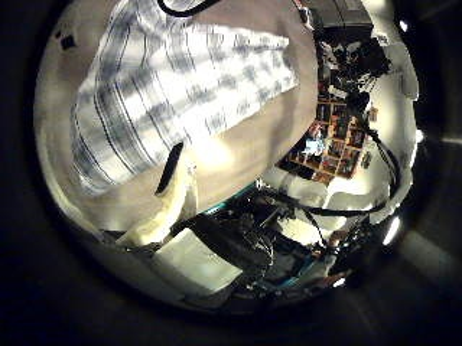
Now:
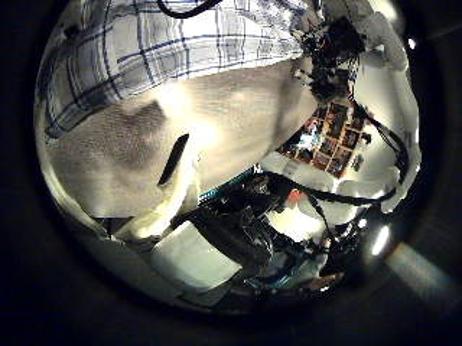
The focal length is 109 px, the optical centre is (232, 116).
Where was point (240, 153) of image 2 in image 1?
[237, 176]
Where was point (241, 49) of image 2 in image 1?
[224, 119]
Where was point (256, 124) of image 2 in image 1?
[247, 154]
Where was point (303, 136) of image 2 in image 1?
[308, 142]
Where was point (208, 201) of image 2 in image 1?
[216, 213]
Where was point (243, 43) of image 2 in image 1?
[225, 115]
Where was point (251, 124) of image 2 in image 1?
[243, 155]
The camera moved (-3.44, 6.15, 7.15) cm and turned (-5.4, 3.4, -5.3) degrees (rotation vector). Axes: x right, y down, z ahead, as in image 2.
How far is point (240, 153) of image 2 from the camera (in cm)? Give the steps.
Match in image 1: (237, 176)
Lens distortion: too large to triangulate
Depth ≈ 22.1 cm
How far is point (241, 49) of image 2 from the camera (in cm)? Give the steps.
Match in image 1: (224, 119)
Lens distortion: too large to triangulate
Depth ≈ 11.2 cm
